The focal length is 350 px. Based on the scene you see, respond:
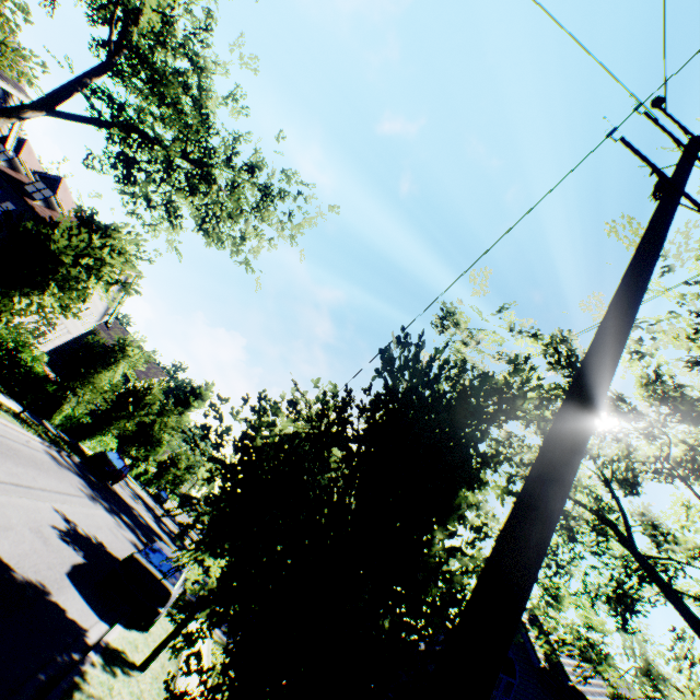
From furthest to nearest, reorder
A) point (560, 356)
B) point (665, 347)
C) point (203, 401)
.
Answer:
point (203, 401)
point (560, 356)
point (665, 347)

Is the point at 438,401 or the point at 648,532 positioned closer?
the point at 438,401

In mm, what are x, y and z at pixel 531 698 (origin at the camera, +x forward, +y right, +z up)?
(12617, 6525, -12558)

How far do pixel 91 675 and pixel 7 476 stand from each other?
698cm

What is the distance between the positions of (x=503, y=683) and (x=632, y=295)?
17752 millimetres

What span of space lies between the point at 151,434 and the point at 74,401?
1393cm

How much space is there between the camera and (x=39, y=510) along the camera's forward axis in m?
10.3

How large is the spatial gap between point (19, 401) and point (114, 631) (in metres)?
17.6

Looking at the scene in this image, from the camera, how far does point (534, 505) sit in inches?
70.7

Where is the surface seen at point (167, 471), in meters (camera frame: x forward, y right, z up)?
(44.94, -23.38, -15.66)

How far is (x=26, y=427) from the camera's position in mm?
16047

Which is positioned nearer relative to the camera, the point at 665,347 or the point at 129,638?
the point at 665,347

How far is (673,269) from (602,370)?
477 centimetres

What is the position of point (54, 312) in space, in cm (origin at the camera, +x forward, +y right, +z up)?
(1166, -986, 126)

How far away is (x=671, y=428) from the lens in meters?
6.80

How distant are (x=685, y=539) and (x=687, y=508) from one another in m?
0.79

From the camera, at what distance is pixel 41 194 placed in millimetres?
31328

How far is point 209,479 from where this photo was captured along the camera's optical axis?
12.5 ft

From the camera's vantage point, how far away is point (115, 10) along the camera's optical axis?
13.9m

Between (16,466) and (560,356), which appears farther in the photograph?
(16,466)

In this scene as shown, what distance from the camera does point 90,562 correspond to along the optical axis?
10570mm

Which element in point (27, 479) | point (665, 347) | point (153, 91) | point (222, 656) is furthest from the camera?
point (153, 91)

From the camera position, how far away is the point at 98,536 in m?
13.4
